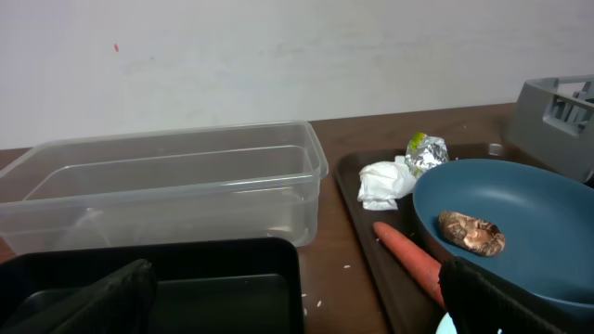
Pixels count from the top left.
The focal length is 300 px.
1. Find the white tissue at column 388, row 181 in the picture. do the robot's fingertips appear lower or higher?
Lower
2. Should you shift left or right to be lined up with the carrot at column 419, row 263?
Right
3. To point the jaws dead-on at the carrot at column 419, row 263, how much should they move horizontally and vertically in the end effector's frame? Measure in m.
0.110 m right / 0.127 m down
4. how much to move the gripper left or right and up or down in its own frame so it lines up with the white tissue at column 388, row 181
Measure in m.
0.118 m right / 0.120 m down
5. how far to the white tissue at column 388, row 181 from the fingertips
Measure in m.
0.326 m
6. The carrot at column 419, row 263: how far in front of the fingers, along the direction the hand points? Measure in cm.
13.6 cm
